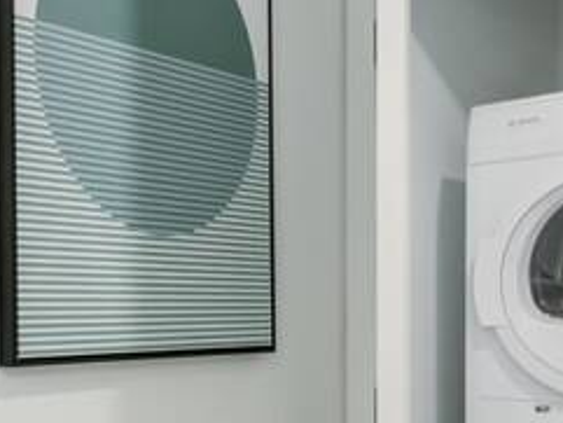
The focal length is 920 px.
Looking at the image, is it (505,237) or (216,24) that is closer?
(216,24)

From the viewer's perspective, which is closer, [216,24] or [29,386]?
[29,386]

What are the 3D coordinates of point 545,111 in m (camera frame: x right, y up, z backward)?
(0.53, 0.20, -2.06)

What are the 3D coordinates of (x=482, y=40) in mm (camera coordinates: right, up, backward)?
(491, 423, -2512)

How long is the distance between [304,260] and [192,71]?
489mm

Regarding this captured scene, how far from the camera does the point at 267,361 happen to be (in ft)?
5.98

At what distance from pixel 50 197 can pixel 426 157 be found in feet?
3.61

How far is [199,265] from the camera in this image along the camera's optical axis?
1645 mm

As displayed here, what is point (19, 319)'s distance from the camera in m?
1.27

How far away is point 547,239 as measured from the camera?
2.13 metres

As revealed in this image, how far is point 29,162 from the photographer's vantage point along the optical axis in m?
1.31

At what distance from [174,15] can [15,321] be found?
0.64 metres

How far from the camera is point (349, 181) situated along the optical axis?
6.77 feet

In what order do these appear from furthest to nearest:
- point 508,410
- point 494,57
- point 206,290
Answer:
point 494,57
point 508,410
point 206,290

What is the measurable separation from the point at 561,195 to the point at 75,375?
3.66 ft

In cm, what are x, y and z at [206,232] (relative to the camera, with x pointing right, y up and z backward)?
(-14, -4, -167)

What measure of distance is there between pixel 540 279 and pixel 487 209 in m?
0.19

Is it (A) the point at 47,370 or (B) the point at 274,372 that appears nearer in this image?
(A) the point at 47,370

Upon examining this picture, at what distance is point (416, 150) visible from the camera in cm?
218

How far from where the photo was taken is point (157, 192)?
1.57m

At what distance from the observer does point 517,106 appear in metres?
2.10

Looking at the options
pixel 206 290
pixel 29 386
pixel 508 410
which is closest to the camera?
pixel 29 386

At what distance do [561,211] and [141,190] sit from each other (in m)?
1.00
